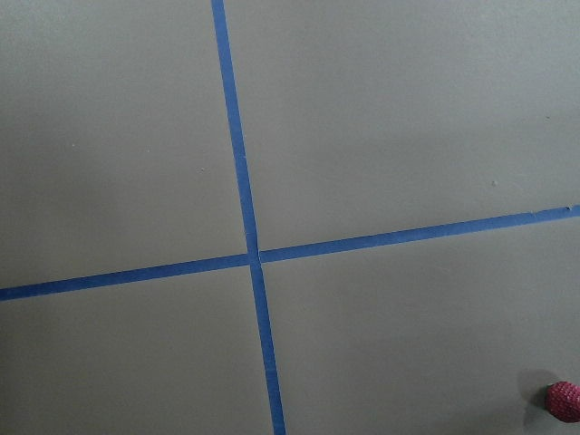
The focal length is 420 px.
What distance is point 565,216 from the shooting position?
0.351m

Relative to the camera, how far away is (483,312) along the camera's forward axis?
350mm

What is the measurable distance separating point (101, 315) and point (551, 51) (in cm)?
43.4

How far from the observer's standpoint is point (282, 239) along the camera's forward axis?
1.143ft

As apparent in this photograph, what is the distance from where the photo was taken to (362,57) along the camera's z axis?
1.145ft

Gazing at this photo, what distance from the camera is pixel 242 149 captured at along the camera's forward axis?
13.70 inches

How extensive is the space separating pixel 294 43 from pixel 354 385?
11.33 inches

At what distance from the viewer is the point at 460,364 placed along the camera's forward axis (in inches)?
13.79

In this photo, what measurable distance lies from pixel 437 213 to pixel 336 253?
0.295 ft

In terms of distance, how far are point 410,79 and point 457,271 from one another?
164 millimetres

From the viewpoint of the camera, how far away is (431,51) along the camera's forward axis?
1.148ft

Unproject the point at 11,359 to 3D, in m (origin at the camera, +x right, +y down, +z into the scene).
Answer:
(-0.231, 0.115, 0.347)

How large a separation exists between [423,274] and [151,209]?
231 mm

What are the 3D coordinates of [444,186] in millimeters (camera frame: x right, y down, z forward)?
(128, -28, 350)

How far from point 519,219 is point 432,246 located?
0.076 m

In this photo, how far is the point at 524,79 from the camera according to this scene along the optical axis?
1.151 ft

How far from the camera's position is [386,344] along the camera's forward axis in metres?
0.350

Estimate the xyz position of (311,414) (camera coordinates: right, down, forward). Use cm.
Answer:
(1.7, 16.1, 34.9)
